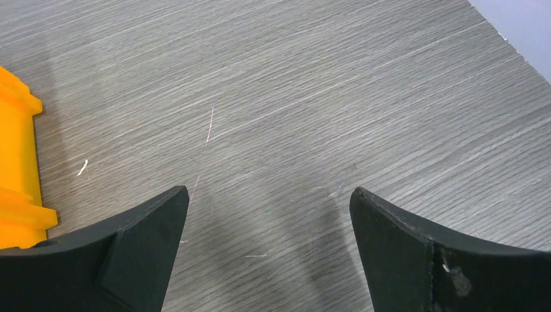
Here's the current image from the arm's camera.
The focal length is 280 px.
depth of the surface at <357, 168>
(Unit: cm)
18.6 centimetres
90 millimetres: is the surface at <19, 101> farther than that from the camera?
yes
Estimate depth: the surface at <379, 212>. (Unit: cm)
10.8 centimetres
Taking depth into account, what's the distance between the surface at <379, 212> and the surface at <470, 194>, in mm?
110 millimetres
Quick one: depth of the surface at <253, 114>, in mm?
204 millimetres
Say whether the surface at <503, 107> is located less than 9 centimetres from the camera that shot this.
no
